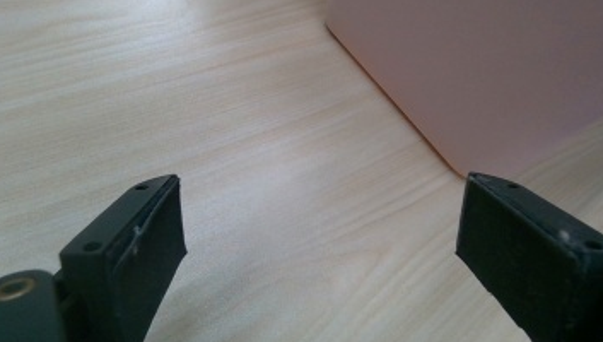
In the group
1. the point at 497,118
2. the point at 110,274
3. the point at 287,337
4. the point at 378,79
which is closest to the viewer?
the point at 110,274

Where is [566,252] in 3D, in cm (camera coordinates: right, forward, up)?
(4.6, 6.6, -1.4)

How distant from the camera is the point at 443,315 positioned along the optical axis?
167mm

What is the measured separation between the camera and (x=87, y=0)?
196mm

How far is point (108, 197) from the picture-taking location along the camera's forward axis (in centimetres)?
14.8

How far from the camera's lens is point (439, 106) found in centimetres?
19.7

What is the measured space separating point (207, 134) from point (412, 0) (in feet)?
0.392

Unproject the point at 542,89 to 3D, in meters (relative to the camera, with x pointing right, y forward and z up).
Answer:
(0.097, 0.153, 0.033)

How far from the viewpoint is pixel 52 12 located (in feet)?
0.607

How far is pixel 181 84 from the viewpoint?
0.612 feet

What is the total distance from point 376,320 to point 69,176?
5.53 inches

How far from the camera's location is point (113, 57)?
183 mm

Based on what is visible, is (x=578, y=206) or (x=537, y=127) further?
(x=578, y=206)

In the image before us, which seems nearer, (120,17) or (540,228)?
(540,228)

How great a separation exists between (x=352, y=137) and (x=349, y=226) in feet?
0.171

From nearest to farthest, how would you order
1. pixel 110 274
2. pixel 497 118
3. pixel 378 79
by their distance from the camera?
pixel 110 274 → pixel 497 118 → pixel 378 79

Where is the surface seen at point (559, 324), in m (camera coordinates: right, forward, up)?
(0.046, 0.067, -0.027)

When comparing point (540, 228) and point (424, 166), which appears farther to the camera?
point (424, 166)

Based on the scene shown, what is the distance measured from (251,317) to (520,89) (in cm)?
14.5

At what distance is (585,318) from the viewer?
0.216 ft

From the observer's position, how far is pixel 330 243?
168 millimetres

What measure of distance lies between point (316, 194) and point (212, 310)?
0.231ft

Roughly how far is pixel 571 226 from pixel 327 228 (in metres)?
0.109
